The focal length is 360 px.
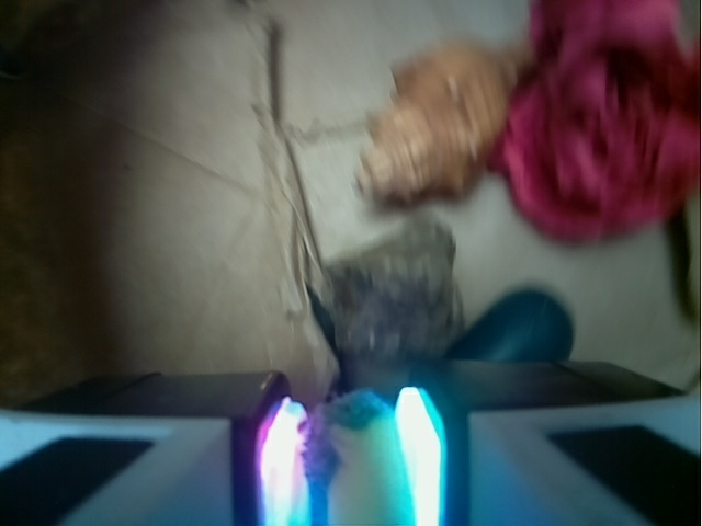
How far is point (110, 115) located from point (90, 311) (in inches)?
2.58

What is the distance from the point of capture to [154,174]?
0.11m

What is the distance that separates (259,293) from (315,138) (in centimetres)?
4.9

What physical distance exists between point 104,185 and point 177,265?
0.123ft

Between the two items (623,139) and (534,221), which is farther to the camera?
(534,221)

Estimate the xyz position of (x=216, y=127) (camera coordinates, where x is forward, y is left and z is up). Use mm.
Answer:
(111, 36, 44)

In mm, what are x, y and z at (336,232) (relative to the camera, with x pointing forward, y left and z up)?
(107, -1, 10)

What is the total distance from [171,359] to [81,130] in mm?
83

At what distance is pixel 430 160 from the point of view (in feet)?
0.27

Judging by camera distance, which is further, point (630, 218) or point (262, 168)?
point (262, 168)

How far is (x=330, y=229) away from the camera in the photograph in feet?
0.35

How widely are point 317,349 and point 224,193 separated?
0.180ft

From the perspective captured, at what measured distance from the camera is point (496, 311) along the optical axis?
91mm

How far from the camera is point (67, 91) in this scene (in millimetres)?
117

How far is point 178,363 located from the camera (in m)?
0.11

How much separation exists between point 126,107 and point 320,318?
9.4 centimetres

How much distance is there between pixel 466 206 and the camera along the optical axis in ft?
0.34

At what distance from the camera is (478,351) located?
8.7cm

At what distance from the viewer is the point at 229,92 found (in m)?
0.11

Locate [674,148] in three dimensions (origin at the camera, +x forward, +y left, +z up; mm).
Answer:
(70, -74, 26)

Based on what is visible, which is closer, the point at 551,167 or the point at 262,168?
the point at 551,167
